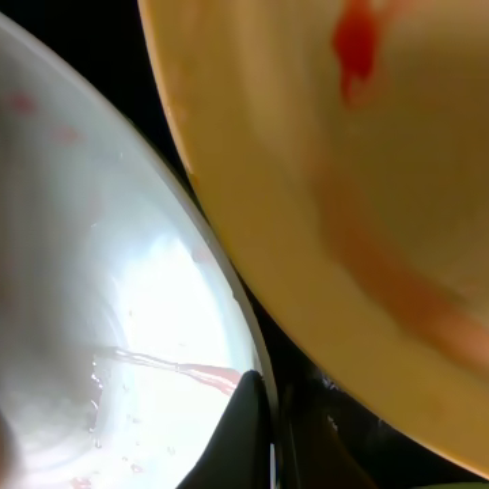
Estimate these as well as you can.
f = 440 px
Gripper-to-yellow plate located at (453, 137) alignment offset, please. Measure in m. Round it. Return JSON. Use signs: + is right and down.
=> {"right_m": 0.03, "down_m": -0.06}
Distance of the yellow plate from the lens? Measure in m. Round it. Return JSON.
=> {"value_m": 0.08}
